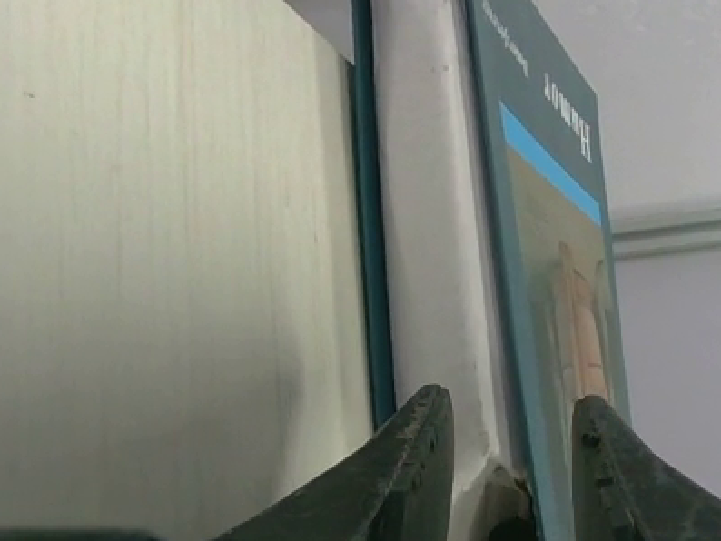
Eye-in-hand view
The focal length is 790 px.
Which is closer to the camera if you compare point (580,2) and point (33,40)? point (33,40)
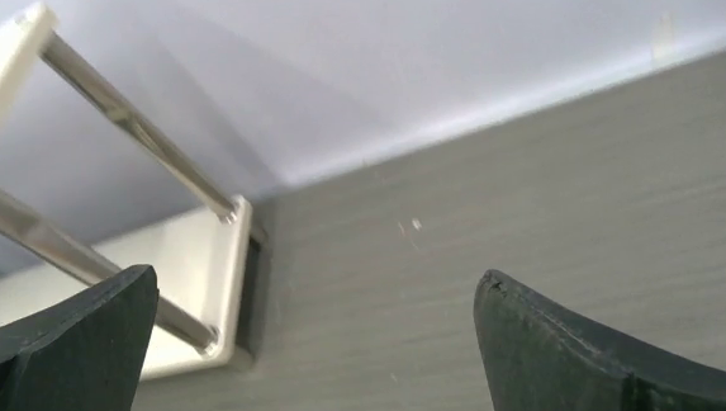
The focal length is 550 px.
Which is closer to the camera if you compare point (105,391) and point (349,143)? point (105,391)
